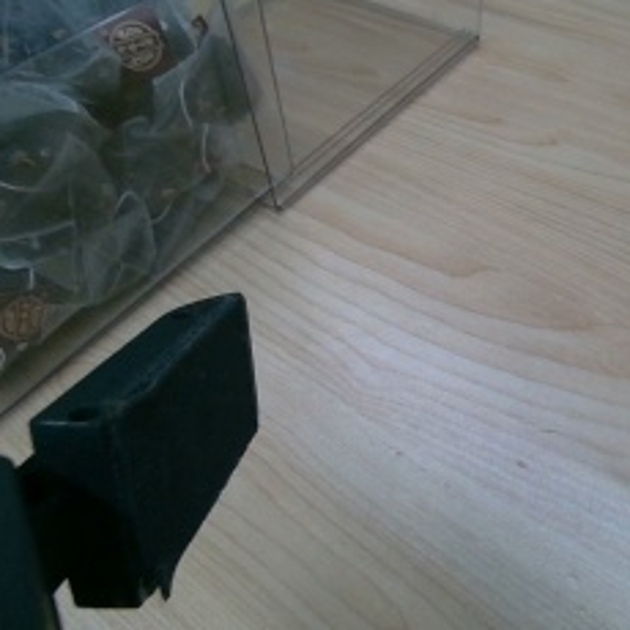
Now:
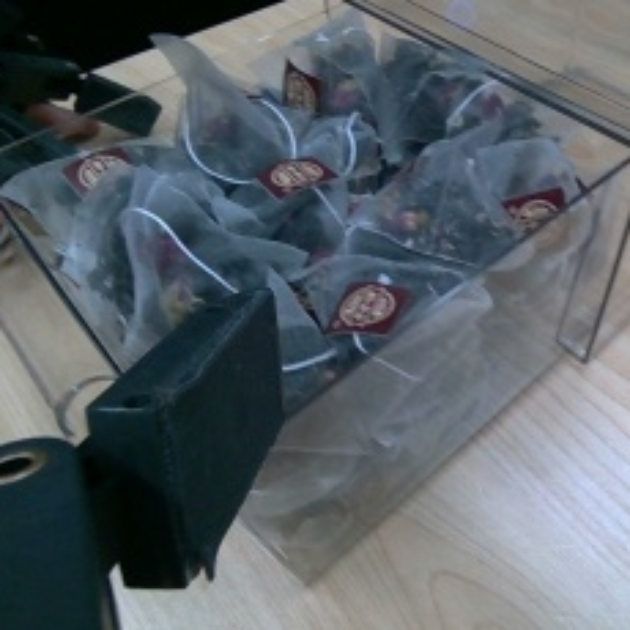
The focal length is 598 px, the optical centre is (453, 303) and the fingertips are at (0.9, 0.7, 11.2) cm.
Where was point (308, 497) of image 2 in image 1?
out of view
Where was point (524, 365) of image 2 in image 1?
[209, 216]
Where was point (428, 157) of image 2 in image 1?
out of view
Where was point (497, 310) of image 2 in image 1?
[118, 137]
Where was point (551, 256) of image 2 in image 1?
[157, 76]
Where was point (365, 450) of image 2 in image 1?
out of view
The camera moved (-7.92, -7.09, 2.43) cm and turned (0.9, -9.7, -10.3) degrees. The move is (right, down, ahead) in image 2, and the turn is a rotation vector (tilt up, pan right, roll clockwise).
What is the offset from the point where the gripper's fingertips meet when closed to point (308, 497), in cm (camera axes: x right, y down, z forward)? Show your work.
In image 1: out of view, so can't triangulate
Estimated depth ≈ 16.5 cm
Right of the camera = (x - centre x) * depth / focal length = (308 - 453) * 16.5 / 598 = -4.0 cm
Down from the camera = (y - centre y) * depth / focal length = (497 - 303) * 16.5 / 598 = 5.4 cm
From the fingertips = (right, down, depth) - fingertips = (-4.0, 5.4, 16.5) - (0.9, 0.7, 11.2) = (-4.9, 4.7, 5.3) cm
Between the fingers? no
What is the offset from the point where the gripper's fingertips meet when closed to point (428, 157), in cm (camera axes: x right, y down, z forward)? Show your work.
In image 1: out of view, so can't triangulate
Estimated depth ≈ 17.3 cm
Right of the camera = (x - centre x) * depth / focal length = (428 - 453) * 17.3 / 598 = -0.7 cm
Down from the camera = (y - centre y) * depth / focal length = (157 - 303) * 17.3 / 598 = -4.2 cm
From the fingertips = (right, down, depth) - fingertips = (-0.7, -4.2, 17.3) - (0.9, 0.7, 11.2) = (-1.6, -4.9, 6.1) cm
Between the fingers? no
